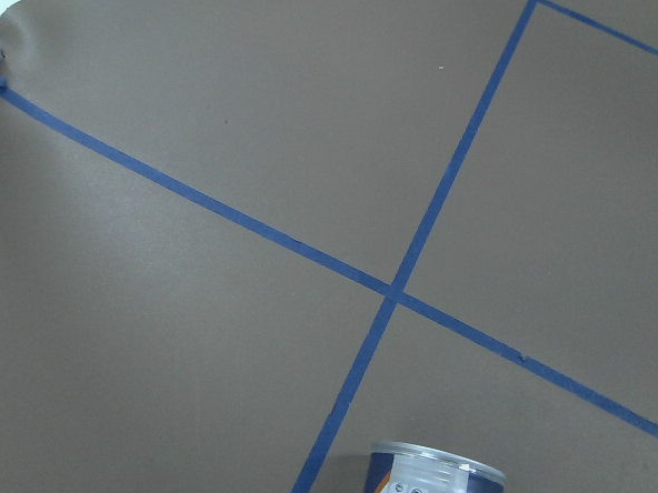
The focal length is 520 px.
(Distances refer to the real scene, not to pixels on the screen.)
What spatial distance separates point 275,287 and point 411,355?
108 millimetres

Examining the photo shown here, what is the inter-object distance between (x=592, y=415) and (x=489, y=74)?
12.39 inches

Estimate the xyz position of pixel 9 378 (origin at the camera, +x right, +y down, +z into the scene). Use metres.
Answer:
(-0.200, 0.082, 0.318)

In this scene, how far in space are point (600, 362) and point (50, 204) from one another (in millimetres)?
419

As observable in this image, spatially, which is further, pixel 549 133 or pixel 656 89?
pixel 656 89

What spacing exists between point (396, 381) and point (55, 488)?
219mm

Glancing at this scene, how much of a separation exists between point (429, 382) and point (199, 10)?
38.8 cm

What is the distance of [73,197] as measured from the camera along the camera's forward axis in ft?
1.24

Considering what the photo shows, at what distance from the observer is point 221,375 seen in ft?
1.11

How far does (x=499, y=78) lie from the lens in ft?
1.63

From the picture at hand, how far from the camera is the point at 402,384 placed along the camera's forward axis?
1.158ft

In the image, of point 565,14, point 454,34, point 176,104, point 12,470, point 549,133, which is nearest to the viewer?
point 12,470

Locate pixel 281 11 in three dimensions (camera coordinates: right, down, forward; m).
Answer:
(-0.045, -0.225, 0.496)

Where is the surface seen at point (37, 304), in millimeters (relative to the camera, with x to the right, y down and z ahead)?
(-194, 39, 340)

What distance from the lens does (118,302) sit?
0.35 meters

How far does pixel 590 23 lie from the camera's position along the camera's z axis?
55.5 cm

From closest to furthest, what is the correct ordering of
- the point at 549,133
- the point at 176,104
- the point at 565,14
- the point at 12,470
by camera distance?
the point at 12,470 < the point at 176,104 < the point at 549,133 < the point at 565,14

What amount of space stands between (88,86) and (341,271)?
26.0 centimetres

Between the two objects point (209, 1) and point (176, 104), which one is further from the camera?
point (209, 1)

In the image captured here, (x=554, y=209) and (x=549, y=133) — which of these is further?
(x=549, y=133)

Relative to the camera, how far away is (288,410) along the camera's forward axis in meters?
0.34

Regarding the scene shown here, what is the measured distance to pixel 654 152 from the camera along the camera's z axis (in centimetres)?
48.2

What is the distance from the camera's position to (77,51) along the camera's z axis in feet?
1.43
